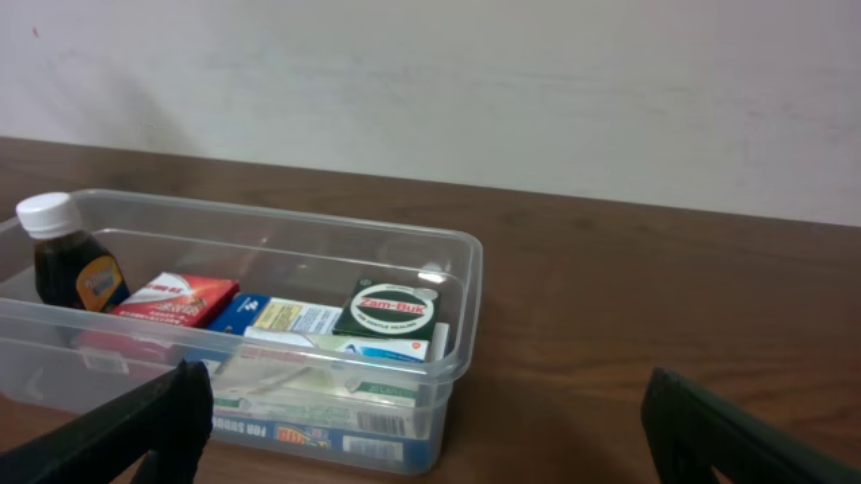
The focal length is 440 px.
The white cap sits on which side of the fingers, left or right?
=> left
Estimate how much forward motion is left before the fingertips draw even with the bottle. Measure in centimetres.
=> 19.2
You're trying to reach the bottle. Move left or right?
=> left
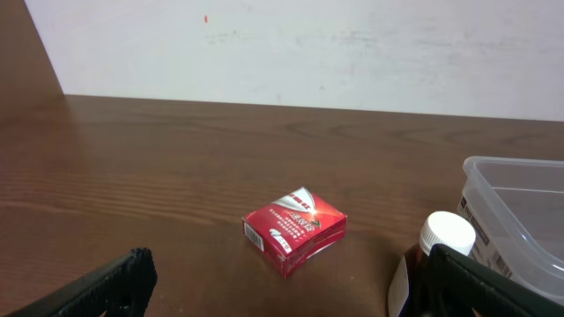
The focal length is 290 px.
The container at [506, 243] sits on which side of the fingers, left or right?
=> right
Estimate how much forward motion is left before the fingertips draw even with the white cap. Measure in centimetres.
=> 7.4
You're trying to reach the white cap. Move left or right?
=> right
